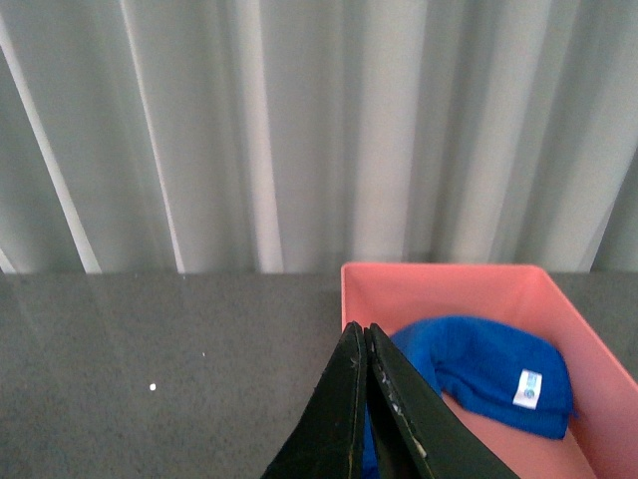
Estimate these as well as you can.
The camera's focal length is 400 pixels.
Looking at this photo, what's the depth of the spot at pixel x=159, y=29, in centimetres? Number only.
49.2
Is it more than 40 centimetres from the camera to the spot at pixel x=262, y=323? Return a boolean.
true
Would you say the spot at pixel x=509, y=386 is behind the spot at pixel x=554, y=137, depth-wise, from the camera's view? Return a boolean.
false
Looking at this photo, what's the depth of the spot at pixel x=464, y=66, in centimetres? Number only.
53.1
In this picture, how far from the camera is the spot at pixel x=122, y=426, in centimetres? Number only.
42.2
Depth to the spot at pixel x=182, y=405, please. (in centimetres) Number only.
44.4
What is the direct line distance between the spot at pixel x=159, y=29 and the spot at pixel x=464, y=66, in centimetres? Number only.
39.8
Please determine how far apart the spot at pixel x=554, y=137 and the spot at pixel x=122, y=426 are. (in centimetres) Number only.
68.3
